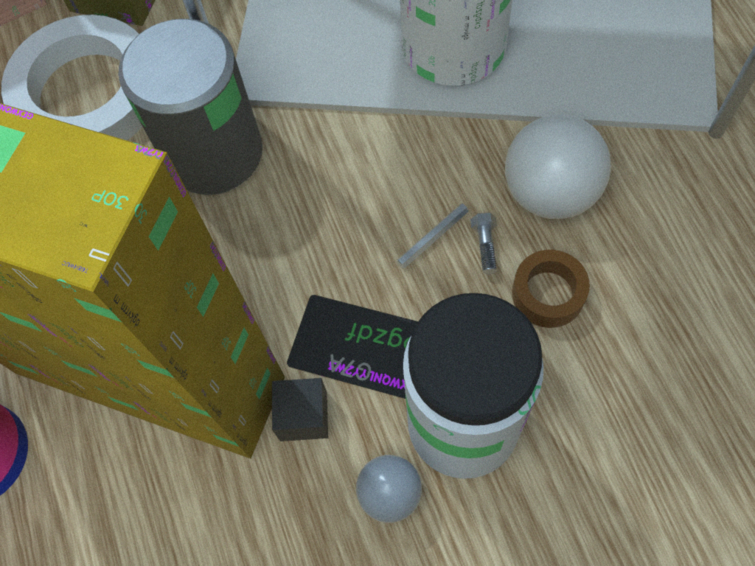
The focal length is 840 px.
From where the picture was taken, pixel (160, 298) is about 33.5 centimetres away.
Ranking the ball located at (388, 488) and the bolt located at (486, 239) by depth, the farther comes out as the bolt.
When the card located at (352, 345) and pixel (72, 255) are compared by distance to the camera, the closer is pixel (72, 255).
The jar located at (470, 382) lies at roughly 40.1 centimetres from the camera.
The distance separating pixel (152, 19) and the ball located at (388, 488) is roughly 43.3 centimetres.
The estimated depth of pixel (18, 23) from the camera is 69.1 centimetres.
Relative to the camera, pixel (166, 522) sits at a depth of 52.4 centimetres.
